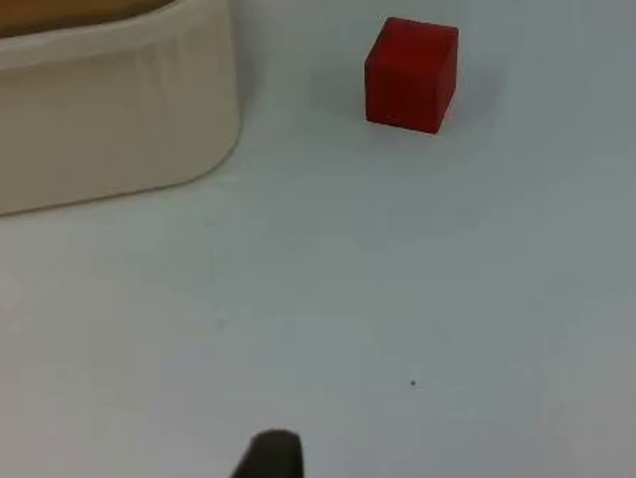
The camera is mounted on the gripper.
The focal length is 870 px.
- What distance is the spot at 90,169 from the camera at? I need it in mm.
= 515
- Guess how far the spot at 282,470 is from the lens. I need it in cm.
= 10.0
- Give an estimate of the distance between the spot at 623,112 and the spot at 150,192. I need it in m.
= 0.311
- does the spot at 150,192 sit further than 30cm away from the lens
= Yep
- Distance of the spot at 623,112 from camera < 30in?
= Yep
